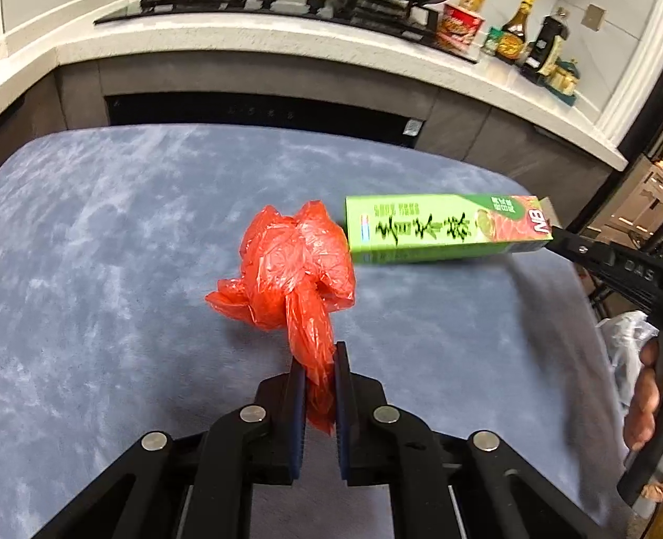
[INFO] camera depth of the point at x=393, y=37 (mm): 468
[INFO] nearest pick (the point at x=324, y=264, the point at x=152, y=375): point at x=324, y=264
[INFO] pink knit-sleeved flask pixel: Not in the image
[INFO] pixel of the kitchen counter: x=266, y=39
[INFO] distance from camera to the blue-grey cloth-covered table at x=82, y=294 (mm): 166
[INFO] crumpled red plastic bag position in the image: x=293, y=268
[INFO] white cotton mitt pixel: Not visible
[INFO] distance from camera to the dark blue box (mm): Not in view
